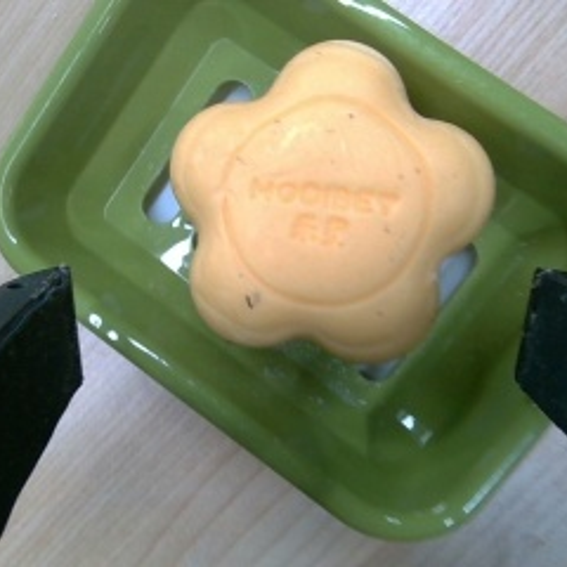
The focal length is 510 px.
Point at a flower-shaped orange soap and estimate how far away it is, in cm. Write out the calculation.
Pixel: (334, 187)
Edge pixels: (206, 108), (434, 318)
Apparent size = √((434 − 206)² + (318 − 108)²) = 310 px
Real size ≈ 6.0 cm
Depth = focal length × real size ÷ apparent size = 510 × 6.0 ÷ 310 = 9.9 cm
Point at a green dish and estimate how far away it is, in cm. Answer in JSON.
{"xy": [400, 445], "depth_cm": 12.3}
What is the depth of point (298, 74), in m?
0.098
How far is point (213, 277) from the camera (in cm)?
10.0
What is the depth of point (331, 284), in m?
0.096
